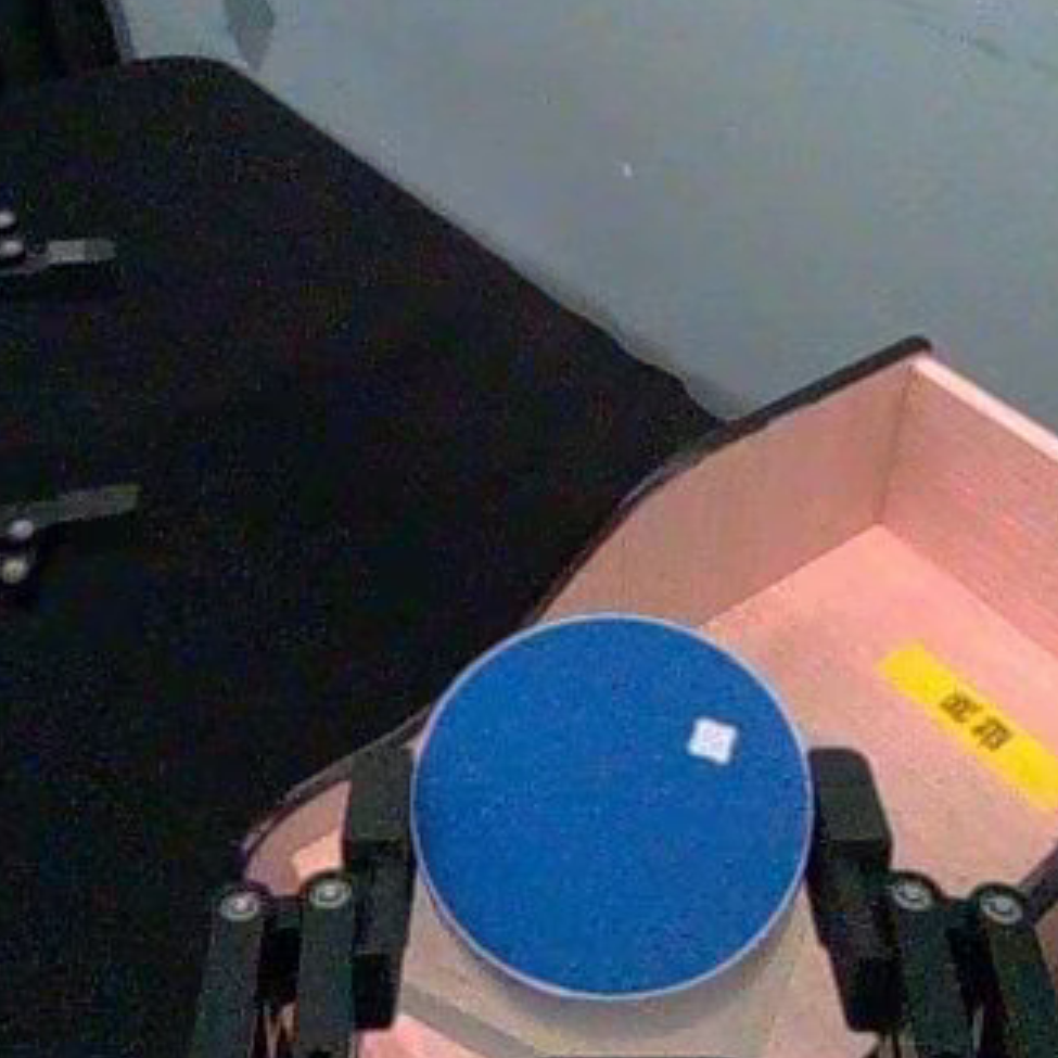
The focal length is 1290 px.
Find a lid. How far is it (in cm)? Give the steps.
Location: (613, 805)
Endpoints: (411, 808), (812, 808)
Apparent span = 812 - 411 = 401 px
Actual span ≈ 4.6 cm
Distance = focal length · actual span / apparent span = 1290 · 4.6 / 401 = 14.8 cm
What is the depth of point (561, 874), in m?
0.145
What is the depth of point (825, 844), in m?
0.146
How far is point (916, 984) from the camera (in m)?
0.127
